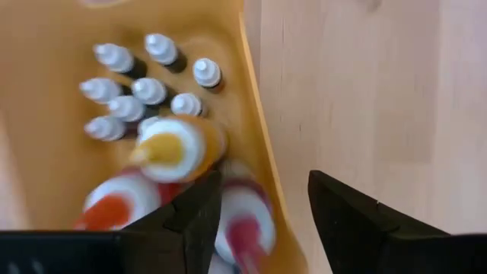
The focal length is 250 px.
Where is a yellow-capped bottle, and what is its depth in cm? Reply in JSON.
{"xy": [181, 143], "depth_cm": 11.0}
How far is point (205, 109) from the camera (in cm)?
20.1
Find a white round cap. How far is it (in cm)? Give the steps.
Location: (161, 49)
Edges: (145, 40), (176, 56)
Apparent span = √((176 − 145)² + (56 − 40)²) = 35 px
Real span ≈ 2.2 cm
Distance from the camera = focal length × real span ÷ apparent span = 250 × 2.2 ÷ 35 = 15.7 cm
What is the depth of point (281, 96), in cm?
20.5
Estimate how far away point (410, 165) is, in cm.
20.2
